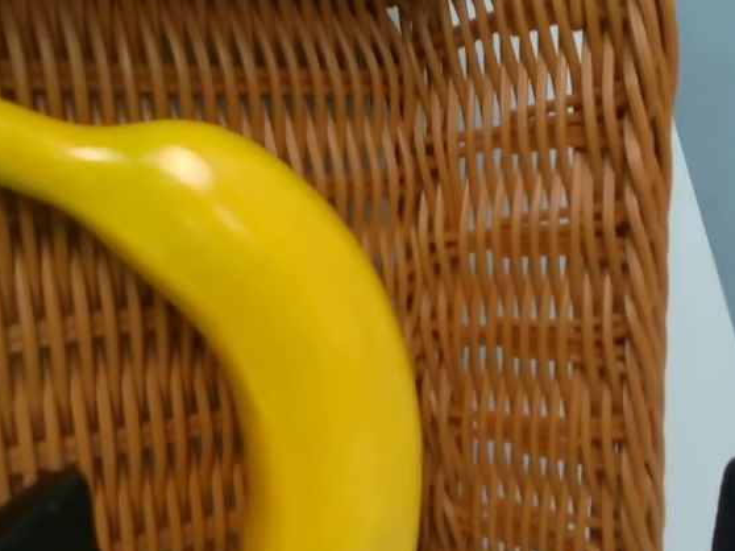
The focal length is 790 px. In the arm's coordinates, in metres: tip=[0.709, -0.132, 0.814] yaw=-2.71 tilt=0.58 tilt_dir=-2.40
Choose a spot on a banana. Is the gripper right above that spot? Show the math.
Banana: pixel (299, 355)
Spot straight below the gripper: (317, 411)
Gap right in the picture ~ -0.002 m
Gap up in the picture ~ 0.011 m
Picture right, in the arm's axes = (cos(yaw), sin(yaw)) = (cos(-2.71), sin(-2.71)) = (-0.908, -0.418)
Picture up, in the arm's axes = (-sin(yaw), cos(yaw)) = (0.418, -0.908)
Move = gap right * picture right + gap up * picture up = -0.002 * (-0.908, -0.418) + 0.011 * (0.418, -0.908) = (0.006, -0.009) m
Goal = tip + move = (0.709, -0.132) + (0.006, -0.009) = (0.715, -0.141) m
Distance to move = sqrt(0.006**2 + (-0.009)**2) = 0.011 m
Lined up (within 0.02 m)? 0.011 < 0.02, so yes
